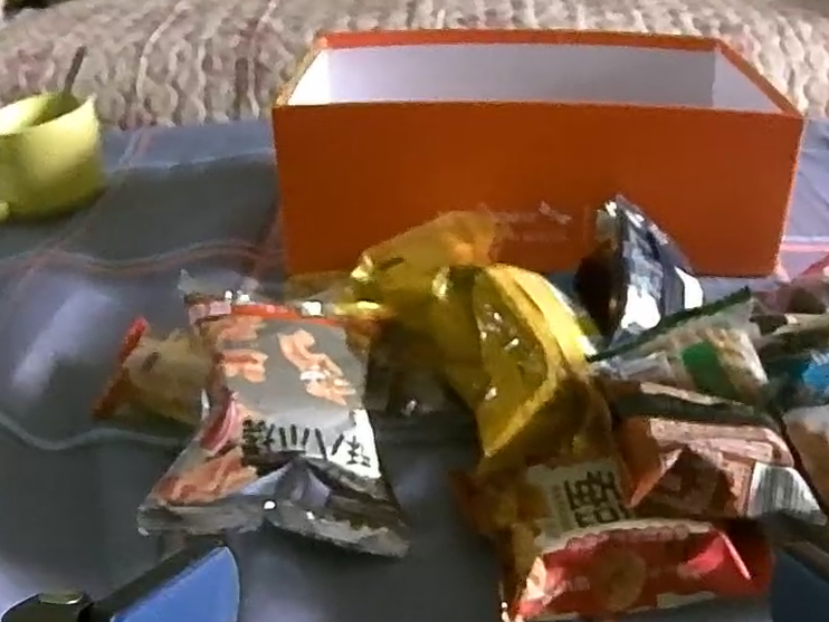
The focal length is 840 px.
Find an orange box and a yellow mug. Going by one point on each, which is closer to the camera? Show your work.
Orange box: pixel (397, 130), depth ≈ 41.6 cm
Yellow mug: pixel (44, 155), depth ≈ 50.8 cm
Comparison: 41.6 < 50.8
Answer: orange box
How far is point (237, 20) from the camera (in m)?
1.013
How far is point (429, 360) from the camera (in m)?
0.345
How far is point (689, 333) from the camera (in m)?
0.308
